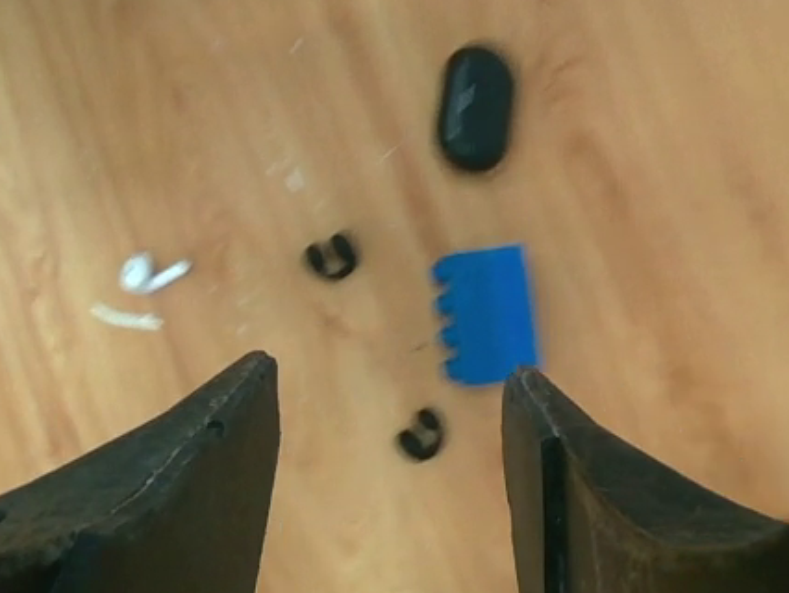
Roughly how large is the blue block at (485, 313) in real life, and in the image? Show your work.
Real size ≈ 6.3 cm
Endpoints: (476, 250), (495, 382)
Apparent size = √((495 - 476)² + (382 - 250)²) = 133 px
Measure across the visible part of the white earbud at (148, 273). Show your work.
Real size ≈ 3.1 cm
Endpoints: (121, 273), (186, 273)
Apparent size = 186 - 121 = 65 px
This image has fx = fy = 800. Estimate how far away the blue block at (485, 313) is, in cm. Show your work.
Depth = focal length · real size / apparent size = 800 · 6.3 / 133 = 37.9 cm
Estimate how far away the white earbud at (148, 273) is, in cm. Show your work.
Depth = focal length · real size / apparent size = 800 · 3.1 / 65 = 38.2 cm
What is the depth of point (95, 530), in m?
0.072
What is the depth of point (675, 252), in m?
0.427
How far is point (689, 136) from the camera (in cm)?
43.3
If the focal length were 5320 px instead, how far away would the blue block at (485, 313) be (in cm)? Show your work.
Depth = focal length · real size / apparent size = 5320 · 6.3 / 133 = 252.0 cm
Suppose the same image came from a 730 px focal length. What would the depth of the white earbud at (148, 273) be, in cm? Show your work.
Depth = focal length · real size / apparent size = 730 · 3.1 / 65 = 34.8 cm
